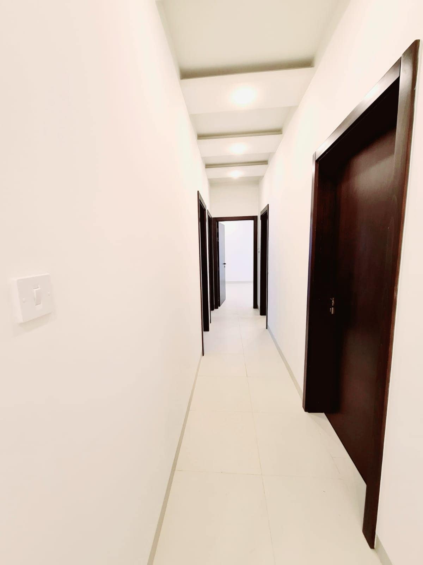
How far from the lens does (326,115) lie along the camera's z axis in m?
1.54

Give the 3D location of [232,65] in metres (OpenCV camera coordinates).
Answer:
(0.16, -1.73, 1.80)

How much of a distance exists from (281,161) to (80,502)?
10.6 feet

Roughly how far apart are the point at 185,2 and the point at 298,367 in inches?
110

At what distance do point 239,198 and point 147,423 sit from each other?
455 centimetres

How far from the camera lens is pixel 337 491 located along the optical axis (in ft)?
4.33

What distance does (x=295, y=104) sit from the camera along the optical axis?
2.09 meters

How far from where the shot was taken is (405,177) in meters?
0.87

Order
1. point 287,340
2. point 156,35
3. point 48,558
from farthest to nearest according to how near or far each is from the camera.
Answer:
point 287,340 > point 156,35 > point 48,558

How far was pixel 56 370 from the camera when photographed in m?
0.51

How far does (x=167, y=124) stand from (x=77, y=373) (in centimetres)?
149

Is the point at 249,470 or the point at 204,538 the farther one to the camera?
the point at 249,470

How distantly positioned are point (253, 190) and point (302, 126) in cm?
281

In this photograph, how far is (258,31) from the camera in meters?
1.51

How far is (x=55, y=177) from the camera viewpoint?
0.52 m

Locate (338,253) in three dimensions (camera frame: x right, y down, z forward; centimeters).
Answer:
(96, -22, 170)

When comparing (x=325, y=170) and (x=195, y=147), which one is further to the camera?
(x=195, y=147)

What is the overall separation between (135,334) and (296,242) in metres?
1.86

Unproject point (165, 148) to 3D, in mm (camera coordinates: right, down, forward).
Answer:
(-283, -830, 1393)

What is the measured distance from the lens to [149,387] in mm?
1059

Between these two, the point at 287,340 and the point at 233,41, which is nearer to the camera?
the point at 233,41

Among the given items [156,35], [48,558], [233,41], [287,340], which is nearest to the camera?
[48,558]

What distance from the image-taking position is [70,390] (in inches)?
21.8
